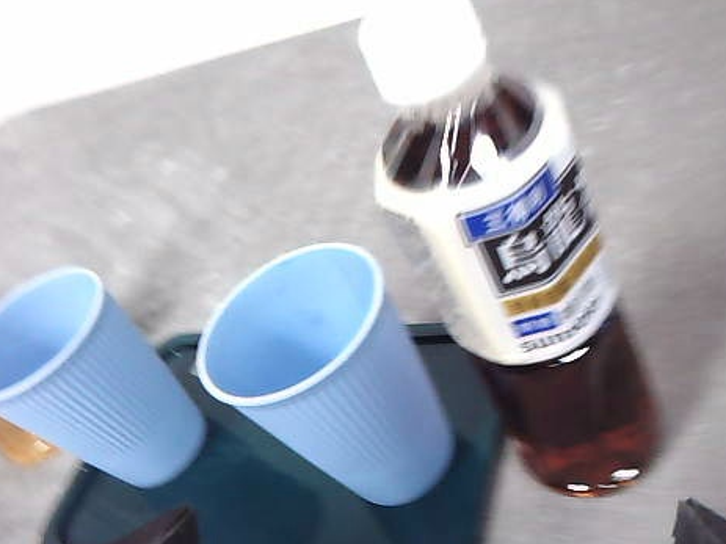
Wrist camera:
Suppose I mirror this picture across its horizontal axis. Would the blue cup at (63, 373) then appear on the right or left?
left
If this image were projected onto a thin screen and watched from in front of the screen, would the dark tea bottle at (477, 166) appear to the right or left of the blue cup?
right
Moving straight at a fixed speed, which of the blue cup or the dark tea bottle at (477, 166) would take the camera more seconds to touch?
the blue cup
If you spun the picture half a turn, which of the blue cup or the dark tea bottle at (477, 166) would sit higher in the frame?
the blue cup
